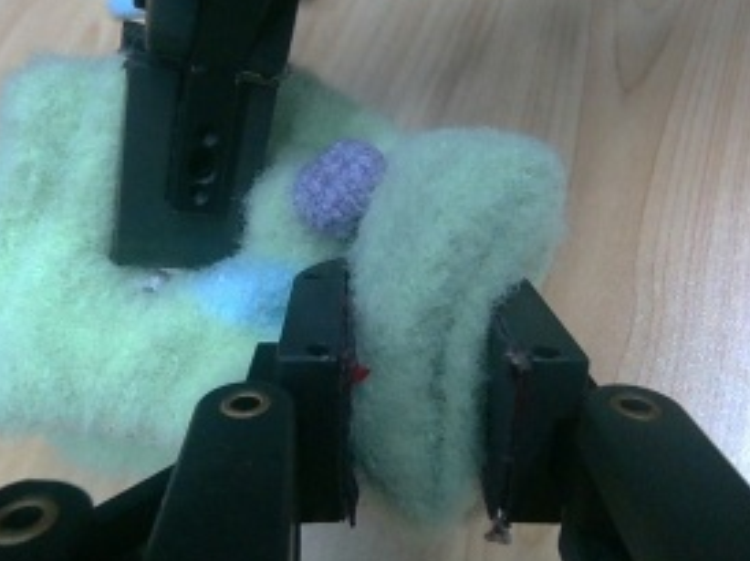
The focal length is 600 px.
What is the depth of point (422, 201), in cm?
8.9
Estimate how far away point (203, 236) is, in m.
0.093
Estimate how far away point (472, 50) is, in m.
0.194
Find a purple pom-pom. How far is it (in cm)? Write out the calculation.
Pixel: (340, 176)
Edge pixels: (315, 229), (357, 140)
Size in the image = sqrt((357 - 315)**2 + (229 - 140)**2) = 98 px
Real size ~ 1.6 cm
Depth = focal length * real size / size in the image = 600 * 1.6 / 98 = 9.8 cm
